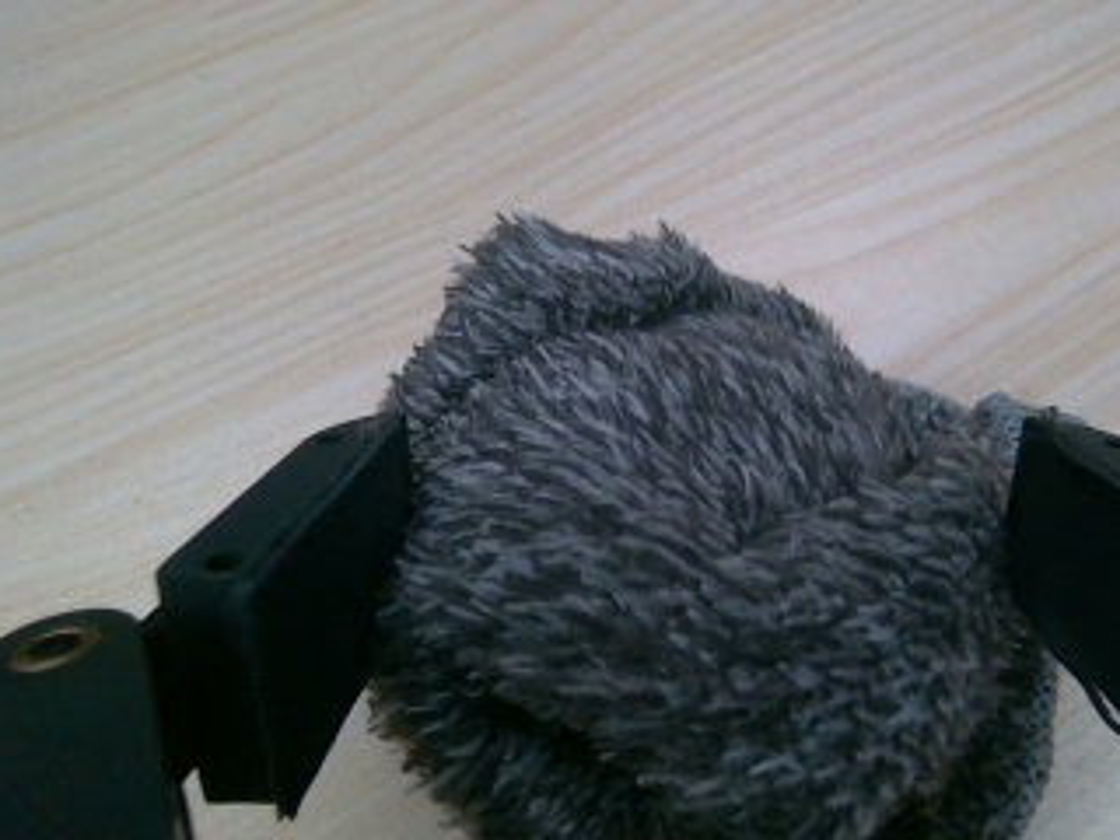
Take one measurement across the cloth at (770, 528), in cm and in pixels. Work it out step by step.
Real size: about 7.2 cm
Edge pixels: (411, 528), (1002, 528)
Size in pixels = 1002 - 411 = 591 px
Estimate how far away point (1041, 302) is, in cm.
15.8
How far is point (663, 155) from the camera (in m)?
0.18
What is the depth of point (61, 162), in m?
0.20
